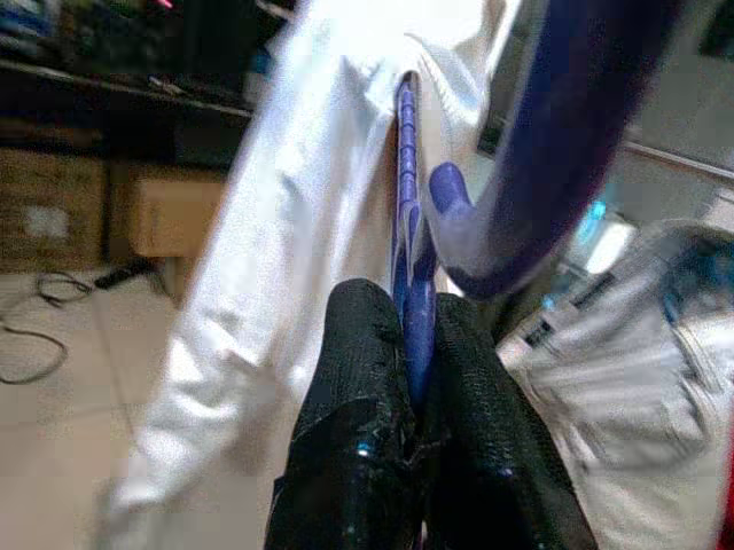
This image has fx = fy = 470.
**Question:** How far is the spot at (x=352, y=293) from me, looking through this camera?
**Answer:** The depth is 0.081 m.

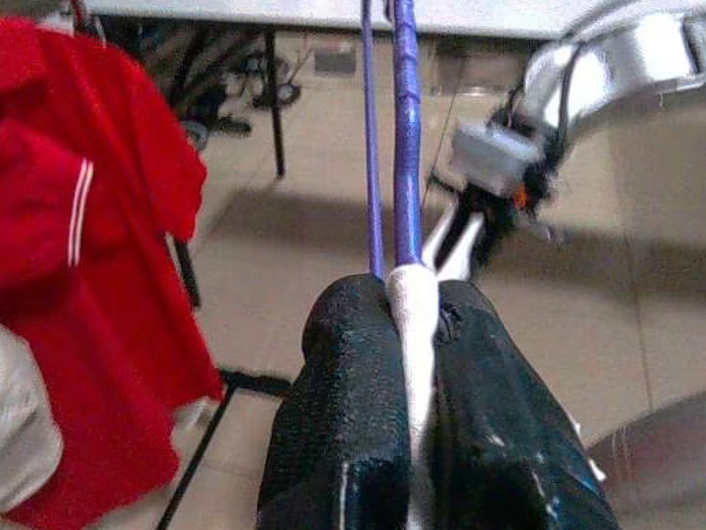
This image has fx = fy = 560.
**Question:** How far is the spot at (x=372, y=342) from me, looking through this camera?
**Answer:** The depth is 0.071 m.

